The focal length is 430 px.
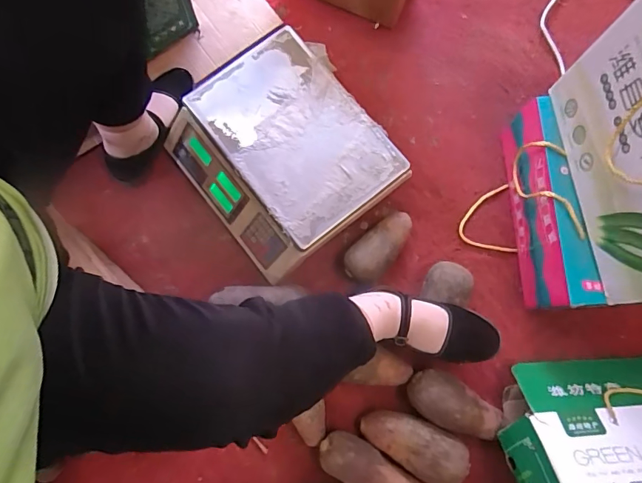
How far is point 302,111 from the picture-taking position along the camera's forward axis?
2.354 ft

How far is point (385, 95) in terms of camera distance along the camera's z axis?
0.848 metres

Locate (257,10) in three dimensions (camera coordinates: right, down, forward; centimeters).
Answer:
(-12.9, -47.1, 87.1)

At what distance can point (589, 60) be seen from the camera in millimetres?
590

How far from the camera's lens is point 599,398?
64.6 centimetres

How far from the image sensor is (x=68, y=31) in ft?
1.904

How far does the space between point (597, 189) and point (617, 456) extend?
0.369 meters

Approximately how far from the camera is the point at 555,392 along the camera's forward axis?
663 millimetres

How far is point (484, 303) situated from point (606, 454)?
274mm

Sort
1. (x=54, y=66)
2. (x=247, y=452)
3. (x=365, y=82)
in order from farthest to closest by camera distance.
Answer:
(x=365, y=82), (x=247, y=452), (x=54, y=66)

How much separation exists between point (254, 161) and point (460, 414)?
0.514m

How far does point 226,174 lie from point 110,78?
22.1 cm

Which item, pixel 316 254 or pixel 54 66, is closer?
pixel 54 66

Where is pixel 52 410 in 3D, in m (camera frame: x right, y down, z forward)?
(-0.213, 0.134, 0.339)

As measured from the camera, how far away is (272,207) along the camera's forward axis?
0.685 meters

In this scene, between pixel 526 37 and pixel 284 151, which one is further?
pixel 526 37

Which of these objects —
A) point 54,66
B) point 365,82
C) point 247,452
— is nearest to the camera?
point 54,66

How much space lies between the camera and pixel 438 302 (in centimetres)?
66.4

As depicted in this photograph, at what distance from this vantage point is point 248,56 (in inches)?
29.19

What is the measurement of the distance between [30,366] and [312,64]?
2.035ft

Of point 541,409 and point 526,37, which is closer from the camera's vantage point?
point 541,409

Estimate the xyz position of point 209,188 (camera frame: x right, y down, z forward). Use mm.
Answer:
(-202, -96, 770)

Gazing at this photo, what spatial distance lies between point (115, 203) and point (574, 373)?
0.846 m
